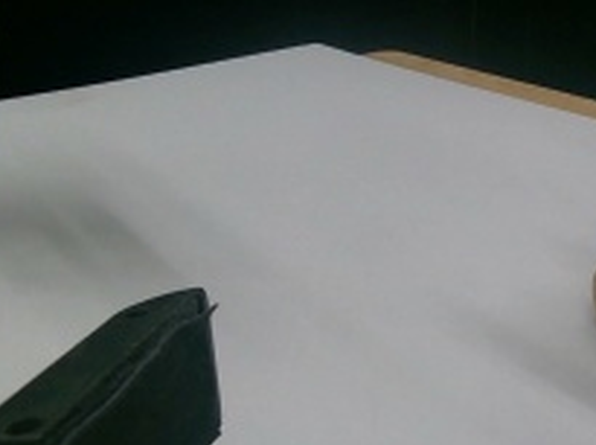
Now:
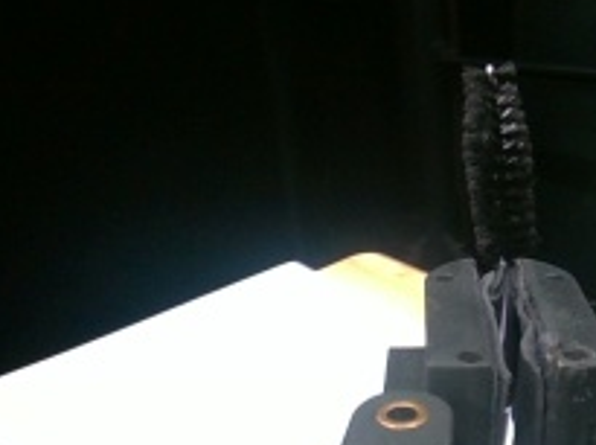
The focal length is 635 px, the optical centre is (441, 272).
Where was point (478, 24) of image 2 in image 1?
out of view
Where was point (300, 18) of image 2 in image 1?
out of view
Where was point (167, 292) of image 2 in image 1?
hidden
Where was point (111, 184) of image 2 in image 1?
[129, 10]
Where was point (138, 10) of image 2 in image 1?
out of view
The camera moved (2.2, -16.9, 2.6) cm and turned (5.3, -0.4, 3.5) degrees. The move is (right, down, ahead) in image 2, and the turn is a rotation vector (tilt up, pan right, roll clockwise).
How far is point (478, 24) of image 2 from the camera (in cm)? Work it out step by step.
In image 1: out of view, so can't triangulate
Depth: about 140.5 cm
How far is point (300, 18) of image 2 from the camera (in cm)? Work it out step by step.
In image 1: out of view, so can't triangulate
Depth: about 130.1 cm
